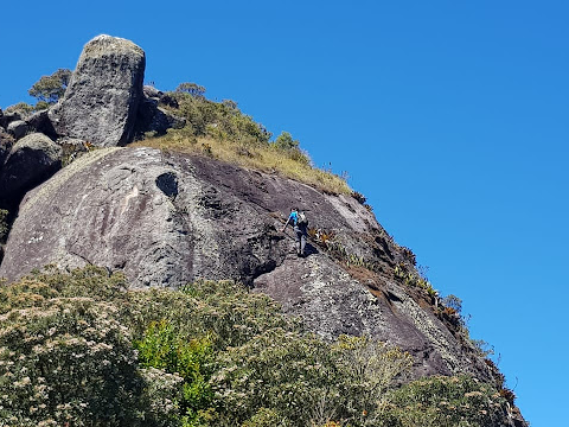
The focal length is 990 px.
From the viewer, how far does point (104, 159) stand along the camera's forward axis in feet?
139

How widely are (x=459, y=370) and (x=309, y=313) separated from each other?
223 inches

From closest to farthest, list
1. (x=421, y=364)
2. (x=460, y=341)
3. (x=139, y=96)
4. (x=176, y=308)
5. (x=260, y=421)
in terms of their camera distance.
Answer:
(x=260, y=421), (x=176, y=308), (x=421, y=364), (x=460, y=341), (x=139, y=96)

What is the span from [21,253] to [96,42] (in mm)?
15062

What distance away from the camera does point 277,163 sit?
157 feet

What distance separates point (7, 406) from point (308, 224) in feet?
76.2

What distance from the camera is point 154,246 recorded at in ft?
120

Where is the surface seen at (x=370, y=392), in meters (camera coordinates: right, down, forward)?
(2.29, 4.75, 26.32)

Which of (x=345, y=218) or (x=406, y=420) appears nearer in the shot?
(x=406, y=420)

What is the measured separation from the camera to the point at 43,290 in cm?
2693

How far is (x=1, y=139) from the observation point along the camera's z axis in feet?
152

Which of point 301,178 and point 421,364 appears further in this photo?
point 301,178

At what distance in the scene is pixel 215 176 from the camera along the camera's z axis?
41696 millimetres

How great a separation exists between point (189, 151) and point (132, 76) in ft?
20.4

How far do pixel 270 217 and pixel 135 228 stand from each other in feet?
19.6

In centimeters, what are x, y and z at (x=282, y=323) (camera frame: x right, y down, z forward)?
(-5, 324, 2919)

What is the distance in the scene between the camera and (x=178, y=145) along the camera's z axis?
46.0 meters

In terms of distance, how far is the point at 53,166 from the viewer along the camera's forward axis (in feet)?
146

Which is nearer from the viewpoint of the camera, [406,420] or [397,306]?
[406,420]

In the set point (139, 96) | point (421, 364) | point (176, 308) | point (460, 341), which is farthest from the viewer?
point (139, 96)

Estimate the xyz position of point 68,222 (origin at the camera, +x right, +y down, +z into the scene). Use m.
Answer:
(-8.59, 0.35, 39.15)

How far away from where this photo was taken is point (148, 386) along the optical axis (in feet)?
73.8

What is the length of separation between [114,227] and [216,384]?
46.6 ft
